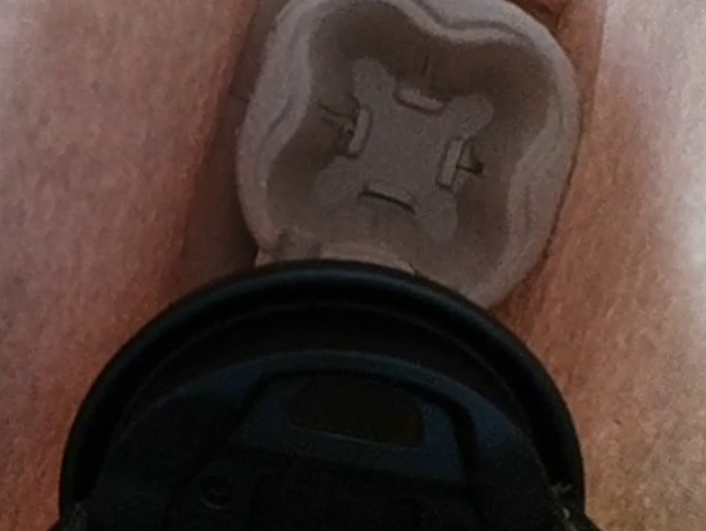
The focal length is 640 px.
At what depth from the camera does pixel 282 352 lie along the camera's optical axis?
83 millimetres

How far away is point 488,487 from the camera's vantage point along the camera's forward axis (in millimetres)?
83

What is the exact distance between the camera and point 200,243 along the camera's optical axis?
20.7cm

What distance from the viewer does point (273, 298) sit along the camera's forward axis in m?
0.091

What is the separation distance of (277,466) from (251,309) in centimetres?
2.2

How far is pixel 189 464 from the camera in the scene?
0.270 feet

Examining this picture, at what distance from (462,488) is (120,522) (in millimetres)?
47

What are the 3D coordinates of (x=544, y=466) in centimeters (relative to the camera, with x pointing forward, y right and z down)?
(9.4, 3.0, 3.1)

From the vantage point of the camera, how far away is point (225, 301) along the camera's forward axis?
0.090 metres

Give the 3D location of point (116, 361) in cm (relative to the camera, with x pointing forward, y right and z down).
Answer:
(8.9, -3.4, 1.4)

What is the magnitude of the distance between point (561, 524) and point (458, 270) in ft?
0.415

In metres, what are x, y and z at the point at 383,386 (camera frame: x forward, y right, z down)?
(0.084, 0.004, 0.016)

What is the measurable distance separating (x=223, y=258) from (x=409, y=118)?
7.8cm

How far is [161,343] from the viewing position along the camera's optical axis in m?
0.089

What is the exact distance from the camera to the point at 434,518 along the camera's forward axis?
0.083 meters

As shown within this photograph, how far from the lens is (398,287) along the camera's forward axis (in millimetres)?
91
